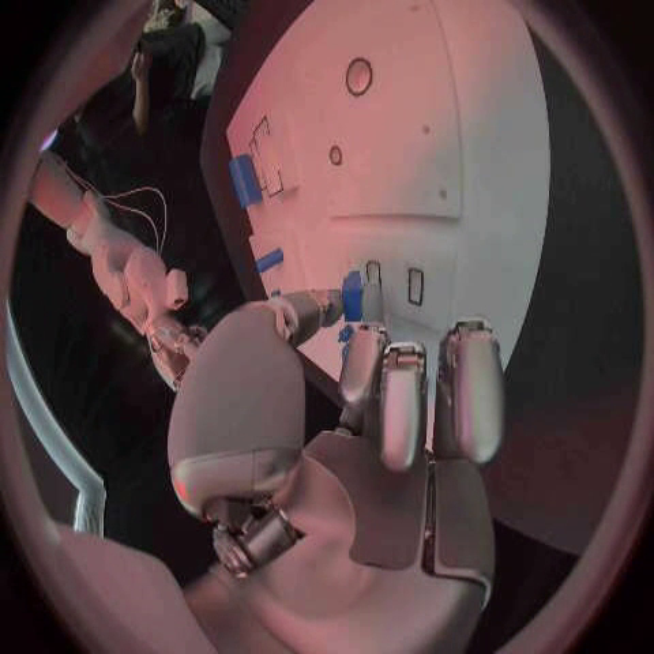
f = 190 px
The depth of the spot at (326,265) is 19 centimetres.
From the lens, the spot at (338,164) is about 12 centimetres away.
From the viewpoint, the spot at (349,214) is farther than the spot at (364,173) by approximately 3 centimetres.
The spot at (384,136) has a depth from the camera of 9 centimetres.
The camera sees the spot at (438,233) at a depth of 10 centimetres.
